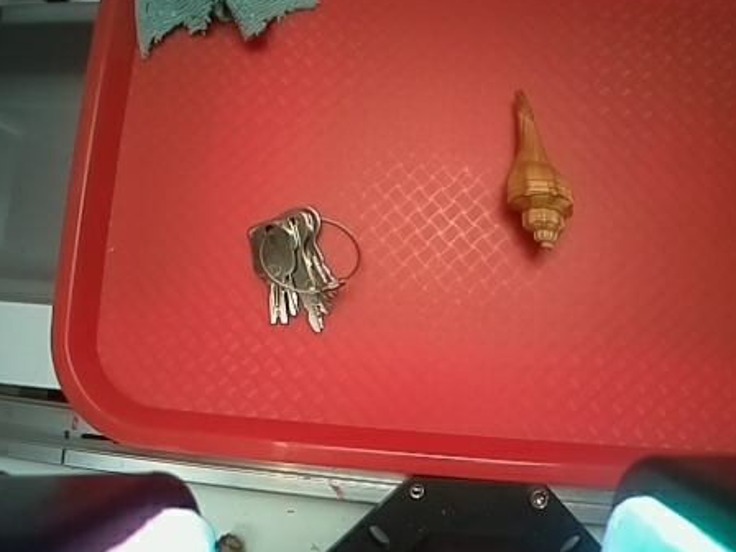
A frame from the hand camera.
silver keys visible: Yes.
